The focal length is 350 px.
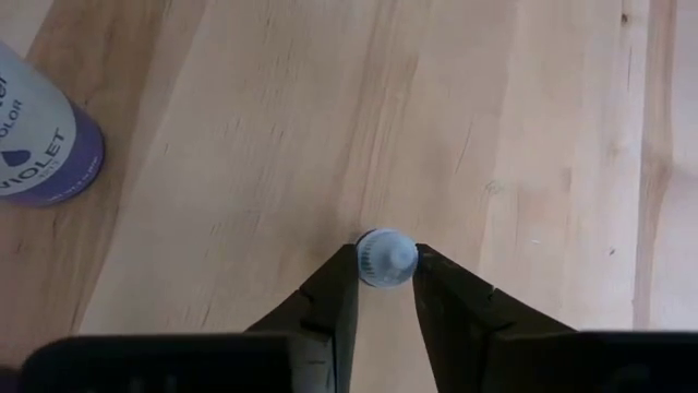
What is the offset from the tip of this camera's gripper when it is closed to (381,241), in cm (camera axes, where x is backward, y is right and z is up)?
(0.9, -0.3, 0.6)

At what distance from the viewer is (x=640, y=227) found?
0.589 feet

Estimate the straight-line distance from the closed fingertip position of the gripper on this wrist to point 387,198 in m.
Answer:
0.039

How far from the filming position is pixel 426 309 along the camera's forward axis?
88mm

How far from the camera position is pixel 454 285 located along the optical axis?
0.248 ft

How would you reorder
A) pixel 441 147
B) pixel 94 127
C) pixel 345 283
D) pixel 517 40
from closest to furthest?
pixel 345 283, pixel 94 127, pixel 441 147, pixel 517 40

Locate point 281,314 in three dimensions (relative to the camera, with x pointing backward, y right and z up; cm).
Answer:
(-6.4, -1.3, -2.1)

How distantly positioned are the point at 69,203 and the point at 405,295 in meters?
0.120

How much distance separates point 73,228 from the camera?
11.1 centimetres

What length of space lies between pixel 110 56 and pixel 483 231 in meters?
0.159

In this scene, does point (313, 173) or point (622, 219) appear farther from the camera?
point (622, 219)

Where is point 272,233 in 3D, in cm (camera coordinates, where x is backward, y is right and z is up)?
(-12.8, -3.0, -1.3)

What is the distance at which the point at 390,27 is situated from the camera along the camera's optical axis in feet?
0.514

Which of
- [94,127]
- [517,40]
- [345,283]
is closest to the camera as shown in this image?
[345,283]

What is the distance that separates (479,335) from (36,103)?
4.14 inches

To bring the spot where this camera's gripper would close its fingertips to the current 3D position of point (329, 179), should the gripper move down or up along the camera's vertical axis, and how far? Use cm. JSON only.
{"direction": "up", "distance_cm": 2.5}

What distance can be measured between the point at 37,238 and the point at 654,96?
0.957ft

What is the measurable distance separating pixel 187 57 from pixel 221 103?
21 millimetres

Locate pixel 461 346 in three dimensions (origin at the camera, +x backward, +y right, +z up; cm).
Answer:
(-6.8, 2.1, -2.9)

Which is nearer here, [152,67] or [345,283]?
[345,283]

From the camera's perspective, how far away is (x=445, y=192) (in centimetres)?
15.1

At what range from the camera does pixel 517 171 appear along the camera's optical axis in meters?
0.164

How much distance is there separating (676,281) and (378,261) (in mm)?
181

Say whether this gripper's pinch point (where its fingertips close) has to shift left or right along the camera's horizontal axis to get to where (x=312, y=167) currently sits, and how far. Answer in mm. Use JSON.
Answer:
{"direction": "left", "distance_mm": 27}

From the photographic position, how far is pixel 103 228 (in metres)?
0.113

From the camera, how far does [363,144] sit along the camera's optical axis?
0.144m

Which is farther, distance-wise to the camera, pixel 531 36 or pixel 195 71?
pixel 531 36
